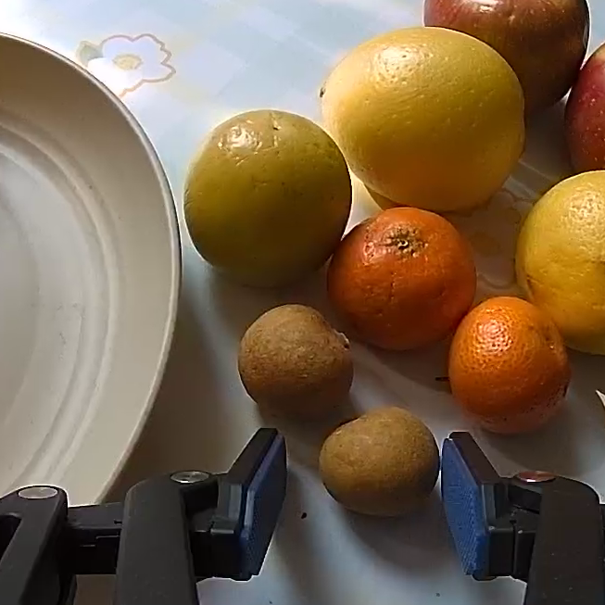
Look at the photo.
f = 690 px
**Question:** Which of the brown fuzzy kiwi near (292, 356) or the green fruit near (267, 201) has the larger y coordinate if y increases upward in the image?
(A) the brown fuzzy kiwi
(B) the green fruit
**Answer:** B

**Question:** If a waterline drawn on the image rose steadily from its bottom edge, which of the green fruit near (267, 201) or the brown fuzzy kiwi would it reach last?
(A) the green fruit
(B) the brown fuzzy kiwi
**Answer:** A

